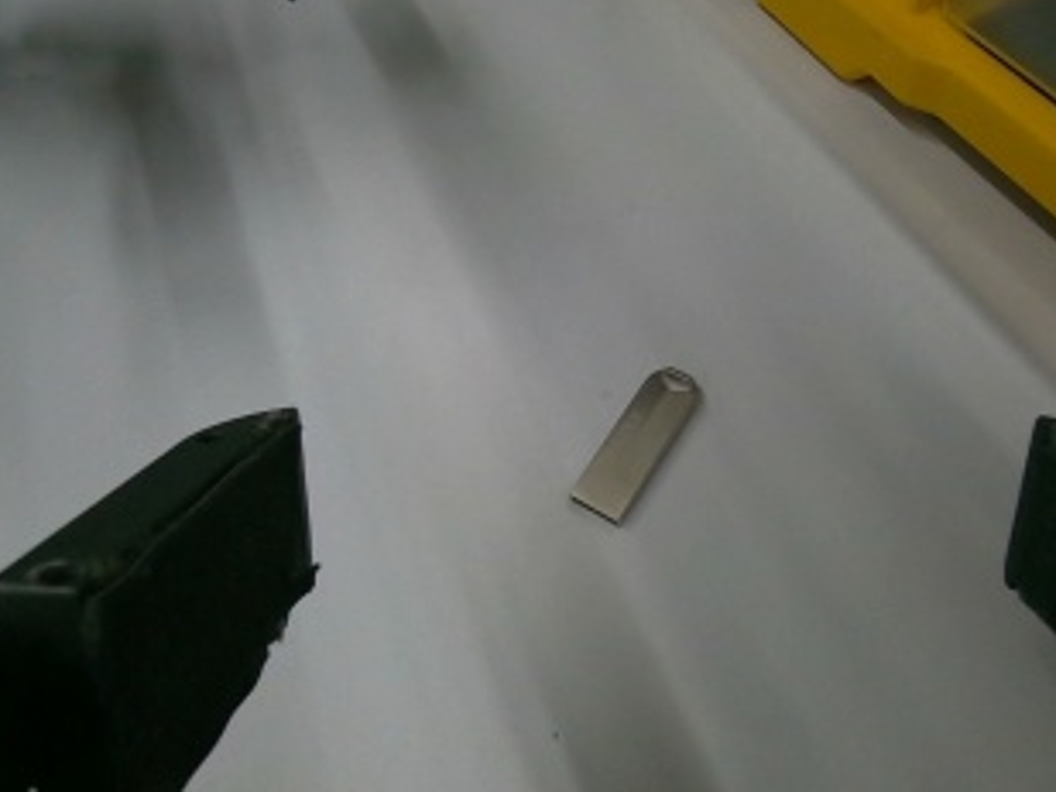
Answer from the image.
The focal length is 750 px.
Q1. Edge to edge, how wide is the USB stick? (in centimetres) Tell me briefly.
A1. Somewhere near 1.2 cm.

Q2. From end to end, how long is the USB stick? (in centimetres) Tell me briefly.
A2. Roughly 3.9 cm.

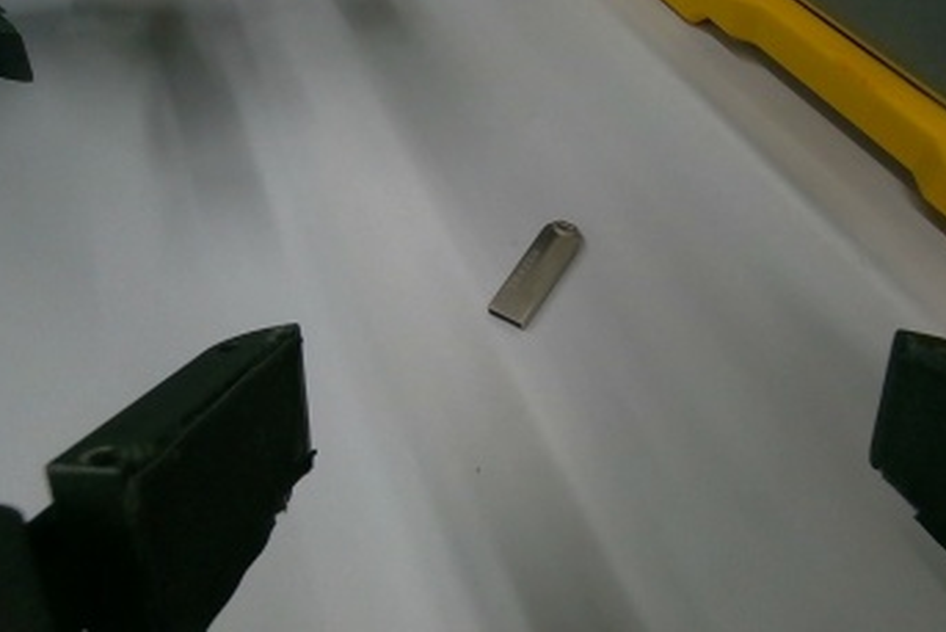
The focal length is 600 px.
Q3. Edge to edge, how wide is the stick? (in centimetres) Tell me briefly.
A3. Somewhere near 1.4 cm.

